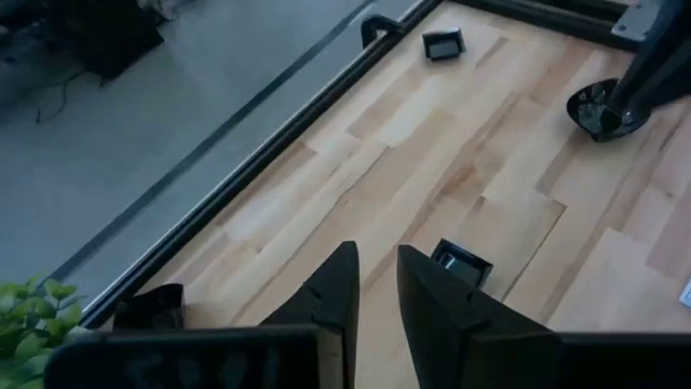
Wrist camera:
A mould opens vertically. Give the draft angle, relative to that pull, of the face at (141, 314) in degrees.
68
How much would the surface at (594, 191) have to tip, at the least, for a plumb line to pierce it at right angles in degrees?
0
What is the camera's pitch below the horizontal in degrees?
57
